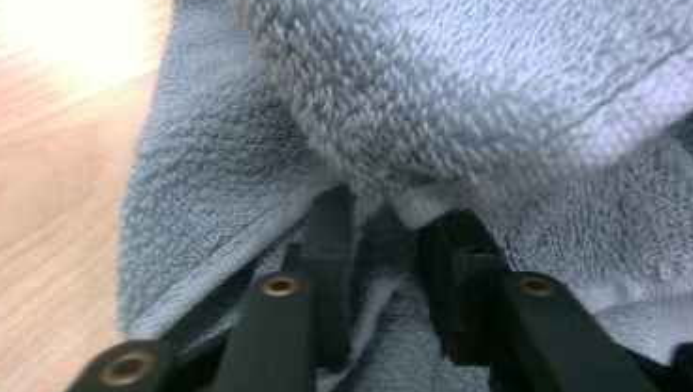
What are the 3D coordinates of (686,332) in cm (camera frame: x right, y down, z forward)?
(8.6, 3.5, 10.3)

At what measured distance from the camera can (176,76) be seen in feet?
0.38

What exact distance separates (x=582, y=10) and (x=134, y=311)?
0.349 feet

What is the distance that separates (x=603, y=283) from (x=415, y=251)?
0.05 m

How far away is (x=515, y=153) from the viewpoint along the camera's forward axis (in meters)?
0.07

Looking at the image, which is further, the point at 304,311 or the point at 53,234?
the point at 53,234

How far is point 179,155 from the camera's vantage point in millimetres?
93

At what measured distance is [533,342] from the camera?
0.06 m

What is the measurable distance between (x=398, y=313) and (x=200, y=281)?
0.149 feet

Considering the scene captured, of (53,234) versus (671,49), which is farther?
(53,234)

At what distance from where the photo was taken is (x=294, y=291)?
0.07m

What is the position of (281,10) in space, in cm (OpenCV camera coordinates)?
(-1.2, -3.3, 7.4)

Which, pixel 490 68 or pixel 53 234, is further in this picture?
pixel 53 234

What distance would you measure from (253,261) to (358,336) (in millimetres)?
30

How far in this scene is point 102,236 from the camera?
0.11 m

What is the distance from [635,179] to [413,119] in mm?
80

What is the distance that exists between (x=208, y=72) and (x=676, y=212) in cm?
12.9

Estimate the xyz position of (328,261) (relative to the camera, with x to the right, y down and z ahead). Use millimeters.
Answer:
(-3, 12, 74)

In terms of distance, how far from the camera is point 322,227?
0.279 feet

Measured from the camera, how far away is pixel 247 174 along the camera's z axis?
98 mm

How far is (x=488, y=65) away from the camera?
7.0 cm
